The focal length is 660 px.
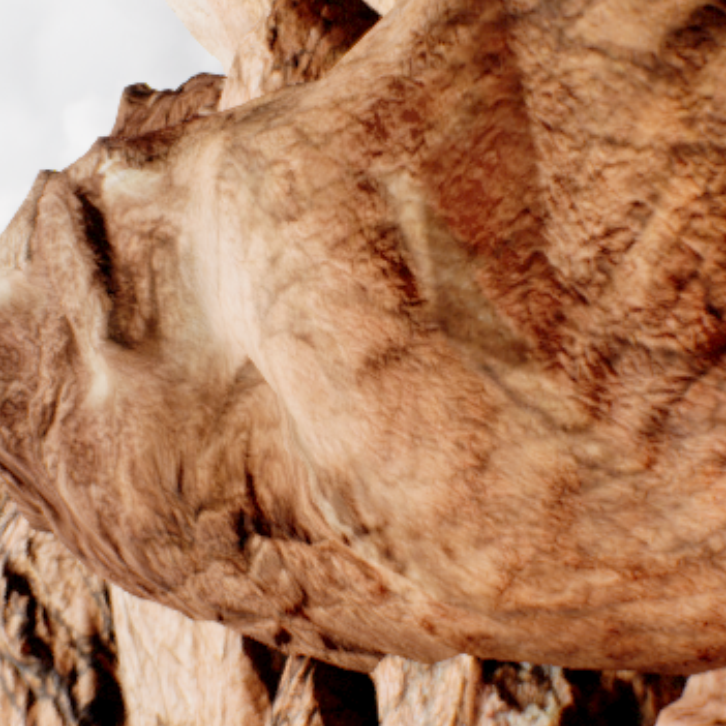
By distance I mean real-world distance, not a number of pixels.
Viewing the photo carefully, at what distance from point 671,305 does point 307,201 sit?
10.6 ft

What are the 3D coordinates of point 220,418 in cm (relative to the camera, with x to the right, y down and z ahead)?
(-193, 71, 877)

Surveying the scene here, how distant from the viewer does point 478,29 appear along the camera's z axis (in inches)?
238

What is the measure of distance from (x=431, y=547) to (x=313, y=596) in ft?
8.00

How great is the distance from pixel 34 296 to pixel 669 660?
10625 mm

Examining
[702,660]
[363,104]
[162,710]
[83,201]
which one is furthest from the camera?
[162,710]

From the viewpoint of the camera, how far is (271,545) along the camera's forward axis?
8.59m

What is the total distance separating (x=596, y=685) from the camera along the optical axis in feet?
25.3

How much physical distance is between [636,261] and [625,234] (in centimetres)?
24

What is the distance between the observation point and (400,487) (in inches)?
262

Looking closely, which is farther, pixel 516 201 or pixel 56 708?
pixel 56 708

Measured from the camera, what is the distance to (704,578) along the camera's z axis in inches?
241

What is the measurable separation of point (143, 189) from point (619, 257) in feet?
20.5

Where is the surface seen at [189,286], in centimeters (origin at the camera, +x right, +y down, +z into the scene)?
(-235, -105, 866)

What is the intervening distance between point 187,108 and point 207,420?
32.0 meters

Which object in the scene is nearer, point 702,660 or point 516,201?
point 516,201

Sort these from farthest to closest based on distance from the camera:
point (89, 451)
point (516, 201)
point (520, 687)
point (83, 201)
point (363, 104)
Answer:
point (89, 451) > point (83, 201) > point (520, 687) > point (363, 104) > point (516, 201)

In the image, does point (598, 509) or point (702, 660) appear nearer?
point (598, 509)

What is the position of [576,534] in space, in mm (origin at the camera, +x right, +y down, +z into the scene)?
(1867, 1497, 6239)

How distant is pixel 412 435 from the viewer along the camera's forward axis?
248 inches

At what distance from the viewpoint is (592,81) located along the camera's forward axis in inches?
225

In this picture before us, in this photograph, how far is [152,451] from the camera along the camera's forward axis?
956 cm

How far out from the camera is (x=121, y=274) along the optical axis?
9.17m
